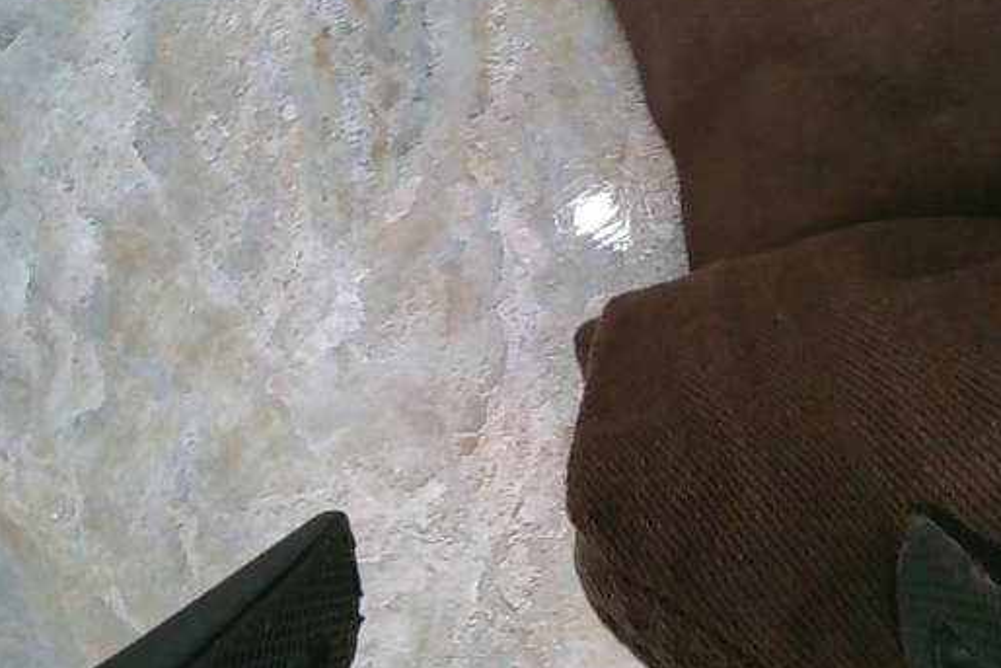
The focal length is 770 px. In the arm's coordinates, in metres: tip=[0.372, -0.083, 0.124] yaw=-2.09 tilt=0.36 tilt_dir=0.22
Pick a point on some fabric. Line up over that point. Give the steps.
Fabric: at (933, 43)
Where the gripper would land: (732, 327)
Offset right in the image ≈ 0.045 m
Offset up in the image ≈ 0.071 m
Image right, in the arm's axes = (cos(yaw), sin(yaw)) = (cos(-2.09), sin(-2.09)) = (-0.496, -0.868)
Image up, in the arm's axes = (-sin(yaw), cos(yaw)) = (0.868, -0.496)
Move = offset right × image right + offset up × image up = 0.045 × (-0.496, -0.868) + 0.071 × (0.868, -0.496) = (0.039, -0.074) m
Goal = tip + move = (0.372, -0.083) + (0.039, -0.074) = (0.411, -0.157) m
Distance to move = √(0.039² + (-0.074)²) = 0.084 m
Lined up already (within 0.02 m)? 0.084 ≥ 0.02, so no
